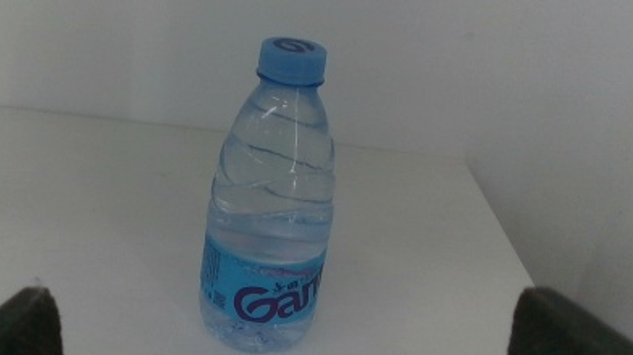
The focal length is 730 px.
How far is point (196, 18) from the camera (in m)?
0.60
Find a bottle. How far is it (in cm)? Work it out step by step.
Location: (270, 210)
Opposite edges: (249, 351), (296, 40)
Apparent size = √((296 - 249)² + (351 - 40)²) = 315 px
Real size ≈ 16.4 cm
Depth = focal length · real size / apparent size = 730 · 16.4 / 315 = 38.0 cm
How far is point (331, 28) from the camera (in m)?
0.60
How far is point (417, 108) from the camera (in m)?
0.64
